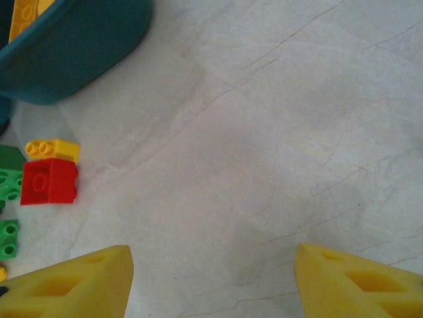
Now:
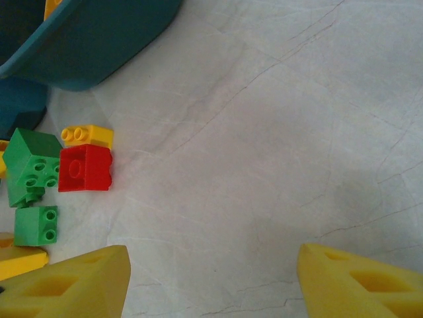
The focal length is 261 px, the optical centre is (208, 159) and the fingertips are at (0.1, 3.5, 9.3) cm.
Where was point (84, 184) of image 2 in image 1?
[48, 197]
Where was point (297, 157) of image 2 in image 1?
[248, 173]
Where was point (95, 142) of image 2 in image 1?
[60, 156]
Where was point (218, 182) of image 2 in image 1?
[178, 195]
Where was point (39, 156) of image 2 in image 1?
[2, 168]
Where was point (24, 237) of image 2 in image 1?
out of view
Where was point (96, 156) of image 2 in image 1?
[61, 169]
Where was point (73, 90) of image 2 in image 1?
[39, 104]
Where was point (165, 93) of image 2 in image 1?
[131, 110]
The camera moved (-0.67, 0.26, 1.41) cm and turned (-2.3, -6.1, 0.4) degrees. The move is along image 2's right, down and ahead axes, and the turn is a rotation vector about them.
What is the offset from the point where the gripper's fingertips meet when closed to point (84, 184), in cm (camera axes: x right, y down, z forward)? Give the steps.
Same point in image 1: (48, 197)
Lens distortion: small
Without the rotation = (48, 197) rotated by (2.3, 6.1, -0.4) degrees = (85, 185)
Shift in x = 85 - 84 = 1 px, too small to triangulate
Estimated depth: about 17.2 cm
Right of the camera = (x - centre x) * depth / focal length = (84 - 208) * 17.2 / 261 = -8.2 cm
Down from the camera = (y - centre y) * depth / focal length = (184 - 159) * 17.2 / 261 = 1.6 cm
Offset = (right, down, depth) - fingertips = (-8.2, 1.6, 17.2) - (0.1, 3.5, 9.3) = (-8.3, -1.9, 7.9) cm
Between the fingers? no
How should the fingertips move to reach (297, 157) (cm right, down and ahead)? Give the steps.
Same point in image 1: (248, 173)
Lens distortion: small
Without the rotation = (248, 173) rotated by (2.3, 6.1, -0.4) degrees = (277, 162)
Shift in x = 277 - 297 = -20 px
Pixels from centre = 277 - 208 = 69 px
Depth = (focal length * move right - pixels from centre * move ahead) / shift = (261 * (-0.67) - 69 * 1.41) / (-20) = (-174.87 - 97.29) / (-20) = -272.16 / (-20) = 13.6 cm
Right of the camera = (x - centre x) * depth / focal length = (297 - 208) * 13.6 / 261 = 4.6 cm
Down from the camera = (y - centre y) * depth / focal length = (157 - 159) * 13.6 / 261 = -0.1 cm
Offset = (right, down, depth) - fingertips = (4.6, -0.1, 13.6) - (0.1, 3.5, 9.3) = (4.5, -3.6, 4.3) cm
Between the fingers? no
